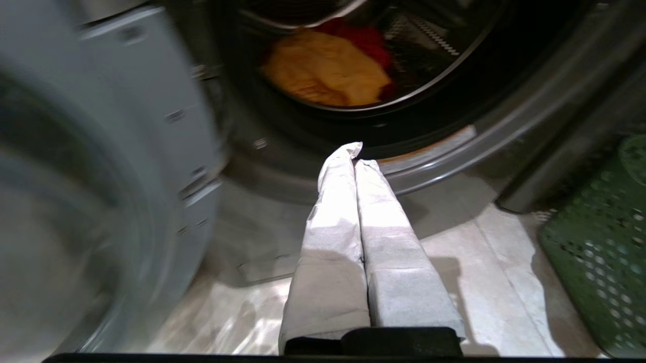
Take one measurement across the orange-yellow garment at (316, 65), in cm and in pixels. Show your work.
Real span ~ 22.5 cm
Endpoints: (272, 49), (381, 90)
Apparent span = sqrt((381 - 272)**2 + (90 - 49)**2) = 116 px
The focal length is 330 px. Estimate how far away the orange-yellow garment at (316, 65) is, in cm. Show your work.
Depth = focal length * real span / apparent span = 330 * 22.5 / 116 = 64.0 cm
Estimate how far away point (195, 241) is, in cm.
31.2
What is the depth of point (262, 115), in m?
0.35
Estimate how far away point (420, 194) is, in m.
0.59
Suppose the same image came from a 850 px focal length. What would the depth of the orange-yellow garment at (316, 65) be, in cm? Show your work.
Depth = focal length * real span / apparent span = 850 * 22.5 / 116 = 164.9 cm
